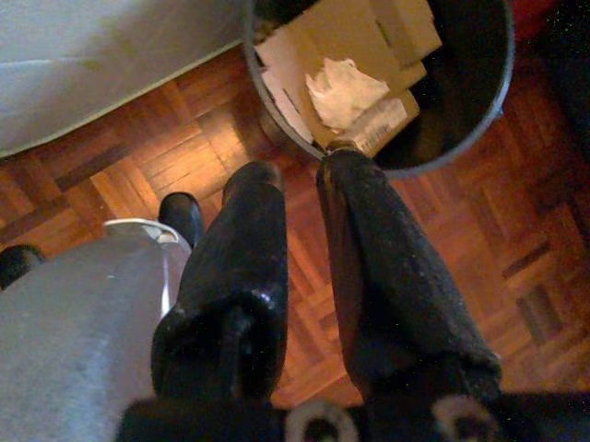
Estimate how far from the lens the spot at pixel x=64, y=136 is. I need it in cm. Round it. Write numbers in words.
Fifty-seven centimetres

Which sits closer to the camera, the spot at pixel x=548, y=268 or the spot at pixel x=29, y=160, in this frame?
The spot at pixel x=29, y=160

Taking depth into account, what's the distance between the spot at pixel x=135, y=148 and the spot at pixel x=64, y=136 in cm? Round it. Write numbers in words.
Ten centimetres

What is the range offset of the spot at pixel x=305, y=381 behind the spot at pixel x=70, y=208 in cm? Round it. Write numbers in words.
Nine centimetres

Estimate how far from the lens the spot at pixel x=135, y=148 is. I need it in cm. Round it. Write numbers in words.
Fifty-nine centimetres

